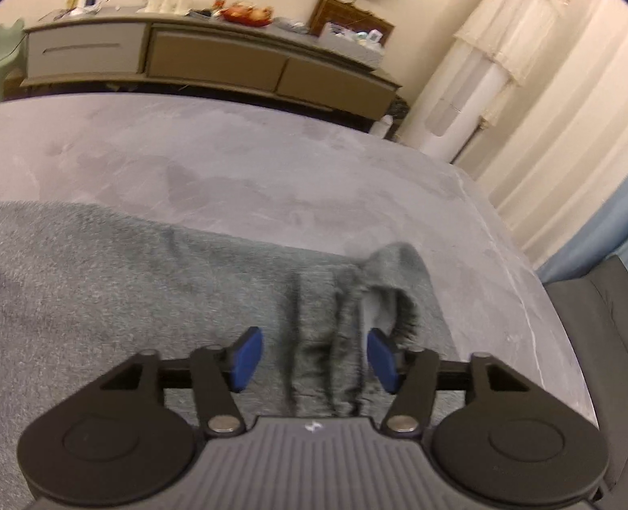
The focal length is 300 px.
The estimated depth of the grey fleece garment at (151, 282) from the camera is 0.192 m.
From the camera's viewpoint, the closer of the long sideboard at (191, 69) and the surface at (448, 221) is the surface at (448, 221).
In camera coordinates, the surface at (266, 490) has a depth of 0.043 m.
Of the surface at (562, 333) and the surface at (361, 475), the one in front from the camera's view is the surface at (361, 475).
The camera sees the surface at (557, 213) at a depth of 1.265 m.
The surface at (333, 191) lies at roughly 0.353 m from the camera.
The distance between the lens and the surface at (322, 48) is 1.129 m.
